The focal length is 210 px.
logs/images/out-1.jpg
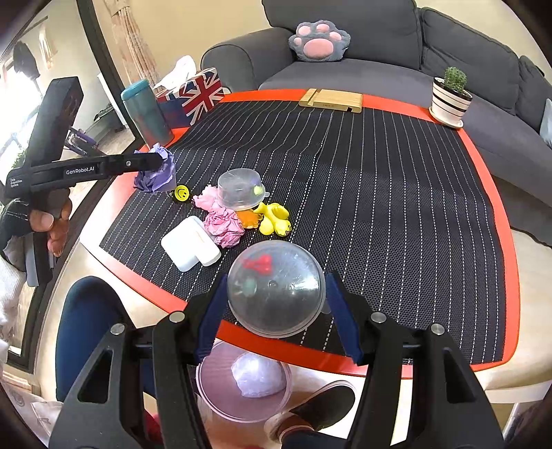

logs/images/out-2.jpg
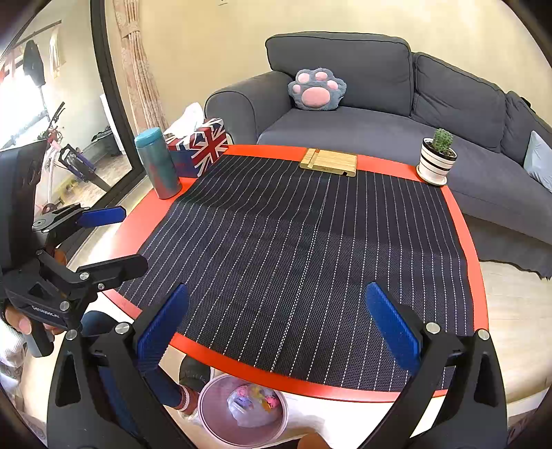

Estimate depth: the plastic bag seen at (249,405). 17.9 in
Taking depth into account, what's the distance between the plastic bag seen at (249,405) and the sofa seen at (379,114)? 51.3 in
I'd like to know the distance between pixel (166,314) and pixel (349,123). 35.1 in
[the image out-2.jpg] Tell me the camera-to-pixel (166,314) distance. 3.2 in
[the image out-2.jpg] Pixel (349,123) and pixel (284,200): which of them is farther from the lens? pixel (349,123)
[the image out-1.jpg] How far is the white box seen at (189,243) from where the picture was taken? 8.3 in
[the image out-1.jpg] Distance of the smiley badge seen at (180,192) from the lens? 10.5 in
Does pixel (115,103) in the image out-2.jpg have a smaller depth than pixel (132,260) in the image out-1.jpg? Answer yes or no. no
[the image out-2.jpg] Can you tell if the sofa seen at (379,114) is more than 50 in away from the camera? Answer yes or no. no
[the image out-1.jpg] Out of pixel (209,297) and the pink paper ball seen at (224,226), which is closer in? pixel (209,297)
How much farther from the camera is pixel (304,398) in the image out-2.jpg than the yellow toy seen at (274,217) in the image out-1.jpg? 11.0 in
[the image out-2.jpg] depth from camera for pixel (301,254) 12.1 in
